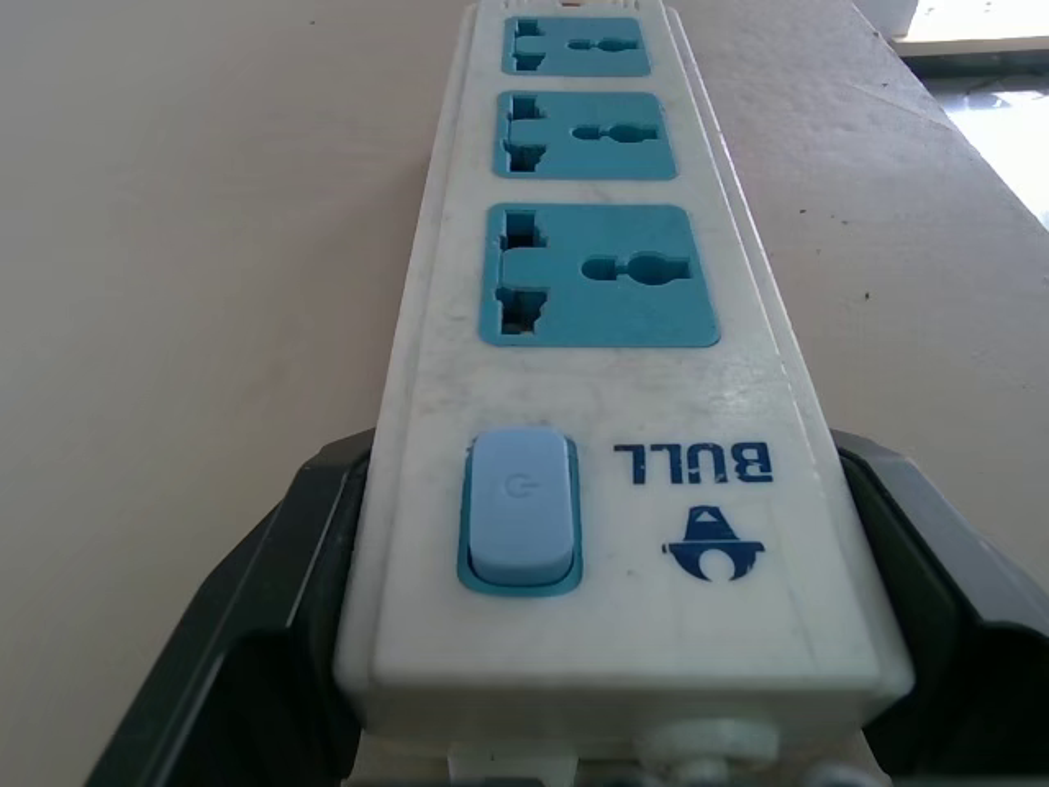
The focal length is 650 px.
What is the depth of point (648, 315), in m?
0.091
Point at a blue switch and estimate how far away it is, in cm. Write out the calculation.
Pixel: (522, 510)
Opposite edges: (519, 428), (519, 595)
Size in pixels = 595 - 428 = 167 px
Real size ≈ 1.9 cm
Depth = focal length × real size / size in pixels = 650 × 1.9 / 167 = 7.4 cm
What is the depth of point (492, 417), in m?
0.079
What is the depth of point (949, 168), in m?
0.172
